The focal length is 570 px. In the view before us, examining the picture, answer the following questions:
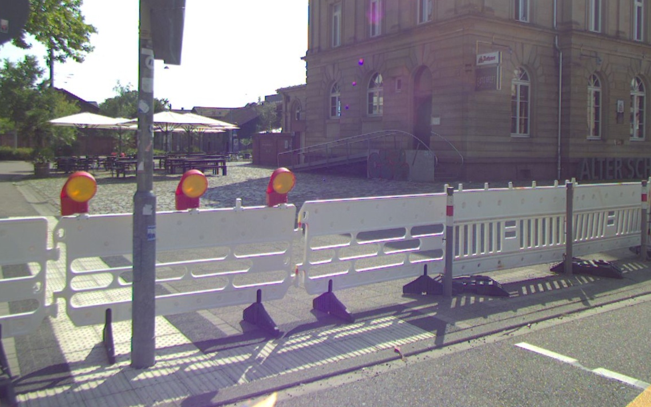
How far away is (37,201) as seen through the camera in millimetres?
15964

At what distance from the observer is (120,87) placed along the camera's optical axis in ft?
237

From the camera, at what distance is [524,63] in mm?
22025

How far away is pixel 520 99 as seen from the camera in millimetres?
22043

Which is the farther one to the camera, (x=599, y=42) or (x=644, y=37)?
(x=644, y=37)

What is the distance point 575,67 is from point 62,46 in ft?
74.6

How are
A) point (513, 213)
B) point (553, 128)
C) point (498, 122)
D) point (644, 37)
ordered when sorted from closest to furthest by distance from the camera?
point (513, 213), point (498, 122), point (553, 128), point (644, 37)

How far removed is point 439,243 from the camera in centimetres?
888

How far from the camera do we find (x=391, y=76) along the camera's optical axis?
24.1 m

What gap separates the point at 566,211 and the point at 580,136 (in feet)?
57.6

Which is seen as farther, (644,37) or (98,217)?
(644,37)

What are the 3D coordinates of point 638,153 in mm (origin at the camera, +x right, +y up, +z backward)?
(14020, 2163, -25198)

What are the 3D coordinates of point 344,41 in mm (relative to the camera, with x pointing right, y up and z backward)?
(975, 7614, -27081)

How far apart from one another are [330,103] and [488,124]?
10.1 metres

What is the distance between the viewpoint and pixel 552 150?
2343 cm

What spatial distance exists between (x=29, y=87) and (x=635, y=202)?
44665 mm

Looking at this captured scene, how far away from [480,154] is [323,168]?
9134 millimetres

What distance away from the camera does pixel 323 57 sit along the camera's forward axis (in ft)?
94.0

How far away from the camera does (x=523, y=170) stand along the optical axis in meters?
22.2

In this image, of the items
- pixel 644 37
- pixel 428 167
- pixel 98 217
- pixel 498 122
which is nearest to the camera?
pixel 98 217

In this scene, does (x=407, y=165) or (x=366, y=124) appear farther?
(x=366, y=124)

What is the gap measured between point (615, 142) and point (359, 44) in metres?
11.9

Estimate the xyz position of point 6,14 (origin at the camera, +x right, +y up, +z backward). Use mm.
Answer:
(-2055, 1171, -3571)
